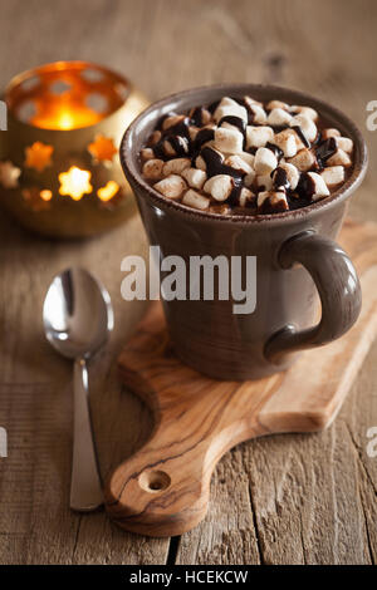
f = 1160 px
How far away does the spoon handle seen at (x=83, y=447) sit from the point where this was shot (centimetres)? 47.3 centimeters.
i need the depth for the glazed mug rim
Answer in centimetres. 50.3 centimeters.
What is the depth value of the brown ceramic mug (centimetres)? 44.1 centimeters.
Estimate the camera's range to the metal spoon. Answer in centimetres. 51.9 centimeters.
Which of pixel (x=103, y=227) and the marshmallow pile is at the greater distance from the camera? Pixel (x=103, y=227).
